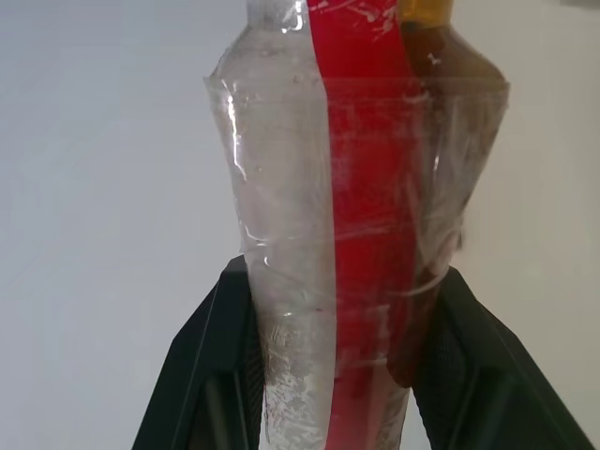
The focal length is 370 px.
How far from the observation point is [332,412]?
7.6 cm

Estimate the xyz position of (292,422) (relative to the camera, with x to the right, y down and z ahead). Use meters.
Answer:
(-0.002, 0.043, 0.081)

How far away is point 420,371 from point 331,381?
1.9 cm

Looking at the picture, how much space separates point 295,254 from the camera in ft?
0.210

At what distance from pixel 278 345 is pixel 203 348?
0.60 inches

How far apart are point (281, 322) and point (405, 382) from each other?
0.098 feet

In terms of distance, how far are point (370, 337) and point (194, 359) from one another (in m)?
0.031

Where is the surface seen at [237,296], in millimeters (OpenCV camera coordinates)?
(-12, 13, 72)

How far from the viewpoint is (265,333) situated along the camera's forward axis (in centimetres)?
7.2

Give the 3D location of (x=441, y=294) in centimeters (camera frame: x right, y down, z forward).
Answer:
(2.7, 1.3, 7.0)

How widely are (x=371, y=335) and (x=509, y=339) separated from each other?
2.5cm

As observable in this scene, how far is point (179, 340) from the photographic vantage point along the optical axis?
0.066m

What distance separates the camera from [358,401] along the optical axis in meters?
0.075

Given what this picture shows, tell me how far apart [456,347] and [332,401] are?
2.8 centimetres

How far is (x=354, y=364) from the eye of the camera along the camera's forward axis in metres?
0.070

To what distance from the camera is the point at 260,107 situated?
60 millimetres

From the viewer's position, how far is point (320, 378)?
73 millimetres

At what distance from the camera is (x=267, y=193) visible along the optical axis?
6.3cm
